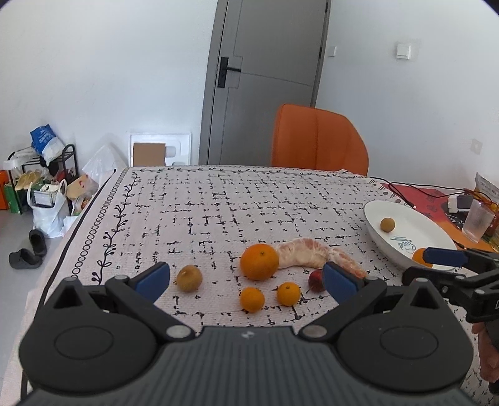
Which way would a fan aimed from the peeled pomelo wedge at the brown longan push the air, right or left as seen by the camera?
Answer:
left
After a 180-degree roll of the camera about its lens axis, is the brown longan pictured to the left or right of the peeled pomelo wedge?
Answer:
right
